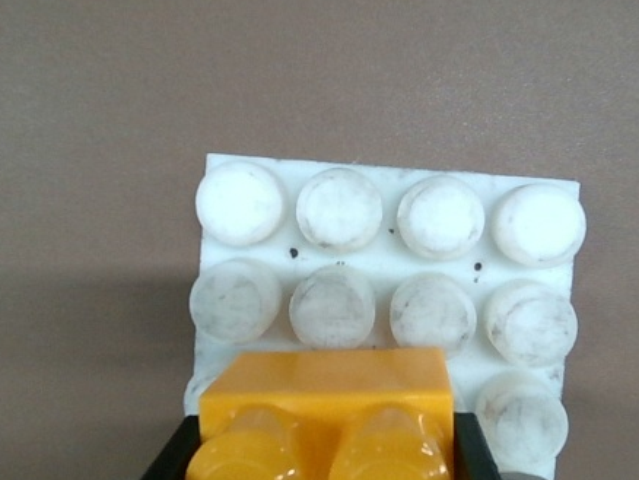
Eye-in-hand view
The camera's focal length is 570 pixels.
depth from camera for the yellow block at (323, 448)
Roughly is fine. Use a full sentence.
The z-distance from the camera to the yellow block at (323, 448) is 14 cm.
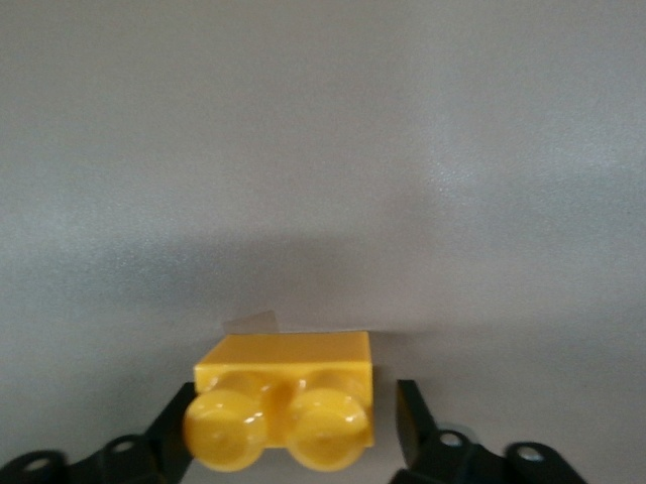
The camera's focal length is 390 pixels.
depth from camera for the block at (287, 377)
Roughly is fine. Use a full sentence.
The z-distance from the camera to the block at (287, 377) is 14 cm.
